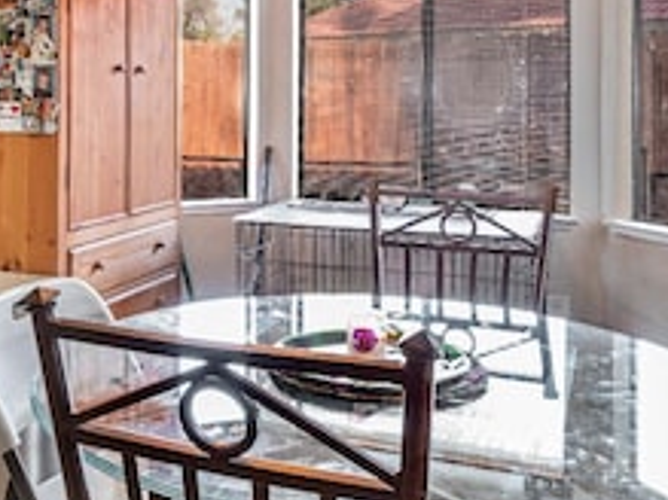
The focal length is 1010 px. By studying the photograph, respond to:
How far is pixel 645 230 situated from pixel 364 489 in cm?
336

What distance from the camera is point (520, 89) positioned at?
458 centimetres

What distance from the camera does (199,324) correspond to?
2.50m

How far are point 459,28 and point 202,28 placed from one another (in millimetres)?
1174

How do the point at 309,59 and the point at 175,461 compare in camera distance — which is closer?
the point at 175,461

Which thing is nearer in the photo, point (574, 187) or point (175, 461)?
point (175, 461)

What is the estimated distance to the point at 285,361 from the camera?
1132 millimetres

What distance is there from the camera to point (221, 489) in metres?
1.49

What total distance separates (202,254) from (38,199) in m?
1.48

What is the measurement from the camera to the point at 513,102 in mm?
4593

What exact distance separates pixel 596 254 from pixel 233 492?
331 cm

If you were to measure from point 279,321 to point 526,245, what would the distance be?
904 millimetres

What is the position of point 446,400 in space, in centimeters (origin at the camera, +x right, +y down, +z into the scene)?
(19, 27, 196)

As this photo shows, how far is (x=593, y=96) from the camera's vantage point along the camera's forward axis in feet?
14.7

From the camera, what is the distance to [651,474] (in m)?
1.68

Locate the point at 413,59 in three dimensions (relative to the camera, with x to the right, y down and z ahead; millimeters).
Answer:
(346, -877, 4682)

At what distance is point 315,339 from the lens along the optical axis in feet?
7.60

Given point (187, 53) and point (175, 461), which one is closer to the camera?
point (175, 461)

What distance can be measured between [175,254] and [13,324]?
211 centimetres

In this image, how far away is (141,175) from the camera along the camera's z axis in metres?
3.89

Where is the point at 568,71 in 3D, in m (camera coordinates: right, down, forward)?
(0.98, -0.78, 4.50)
